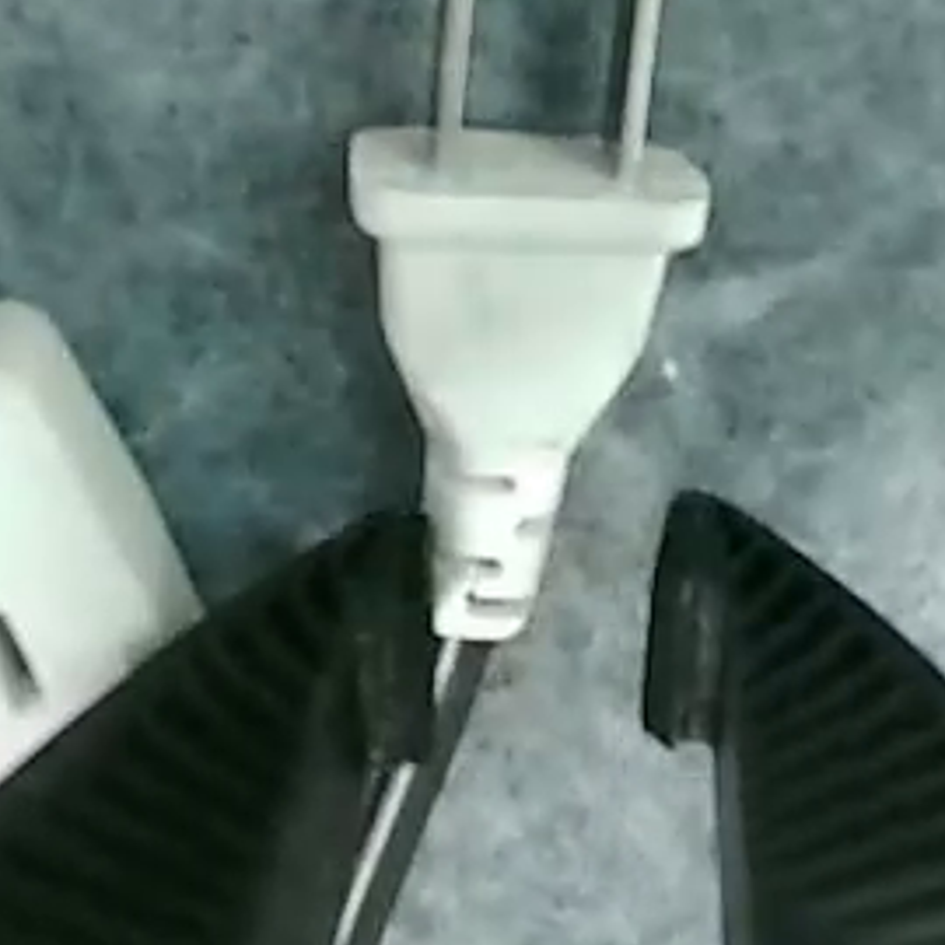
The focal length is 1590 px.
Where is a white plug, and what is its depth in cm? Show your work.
Pixel: (526, 243)
Edge pixels: (383, 314), (665, 258)
Apparent span = √((665 − 383)² + (314 − 258)²) = 288 px
Real span ≈ 2.1 cm
Distance from the camera = focal length × real span / apparent span = 1590 × 2.1 / 288 = 11.6 cm
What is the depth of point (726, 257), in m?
0.145
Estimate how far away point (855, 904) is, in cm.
8.6
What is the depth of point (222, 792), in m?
0.097
